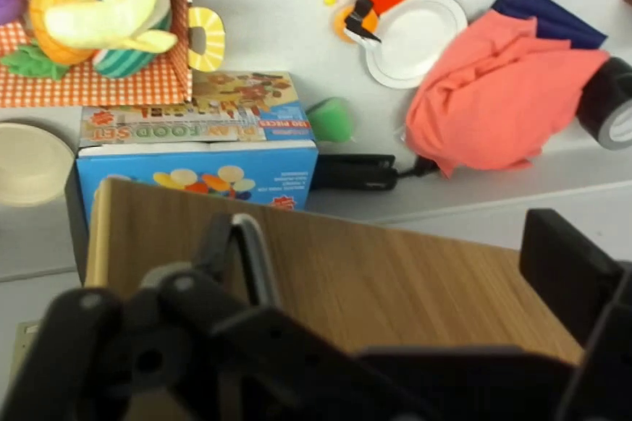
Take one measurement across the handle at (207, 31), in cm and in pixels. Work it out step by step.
True size ≈ 7.3 cm
Opposite edges: (207, 9), (207, 71)
Size in the image = 71 − 9 = 62 px
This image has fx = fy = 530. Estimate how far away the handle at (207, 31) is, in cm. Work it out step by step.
Distance from the camera = focal length × true size / size in the image = 530 × 7.3 / 62 = 62.4 cm
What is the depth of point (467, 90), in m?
0.78
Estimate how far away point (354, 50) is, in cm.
76.3
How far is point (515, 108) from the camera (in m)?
0.80
